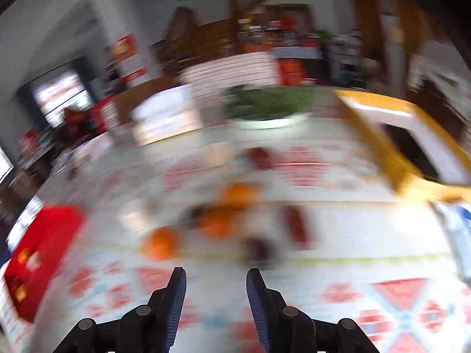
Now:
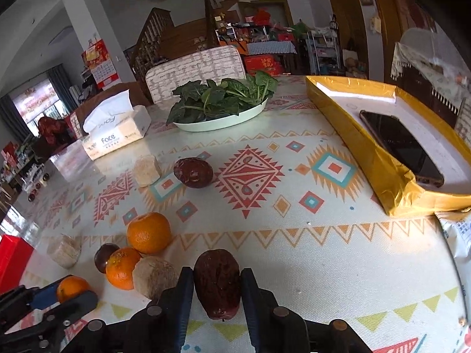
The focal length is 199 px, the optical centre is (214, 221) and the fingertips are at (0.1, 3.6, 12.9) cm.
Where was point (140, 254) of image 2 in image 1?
[232, 212]
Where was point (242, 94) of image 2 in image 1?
[291, 102]
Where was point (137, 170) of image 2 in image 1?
[207, 153]
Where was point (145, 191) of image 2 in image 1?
[217, 170]
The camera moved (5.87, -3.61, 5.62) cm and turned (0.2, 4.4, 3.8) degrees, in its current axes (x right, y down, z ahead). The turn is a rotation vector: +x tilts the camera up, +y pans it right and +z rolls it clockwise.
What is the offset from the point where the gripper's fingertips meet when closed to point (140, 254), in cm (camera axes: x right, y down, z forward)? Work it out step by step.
In image 1: (232, 212)
Lens distortion: small
With the camera's turn undone = (232, 212) rotated by (-0.2, -4.4, -3.8) degrees = (216, 212)
Shift in x = 216 − 140 = 76 px
Pixels from centre = 216 − 214 = 2 px
Depth = (focal length × move right − pixels from centre × move ahead) / shift = (199 × 5.87 − 2 × 5.62) / 76 = (1168.13 − 11.24) / 76 = 1156.89 / 76 = 15.2 cm
Right of the camera ≈ -6.0 cm
Down from the camera ≈ 2.7 cm
Offset = (right, down, depth) − fingertips = (-6.0, 2.7, 15.2) − (0.1, 3.6, 12.9) = (-6.1, -0.9, 2.3) cm
Between the fingers? no
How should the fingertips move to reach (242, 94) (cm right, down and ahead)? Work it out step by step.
In image 1: (291, 102)
Lens distortion: too large to triangulate
Estimated depth ≈ 24.8 cm
Right of the camera ≈ 4.1 cm
Down from the camera ≈ -18.8 cm
Offset = (right, down, depth) − fingertips = (4.1, -18.8, 24.8) − (0.1, 3.6, 12.9) = (4.0, -22.4, 11.9) cm
Between the fingers? no
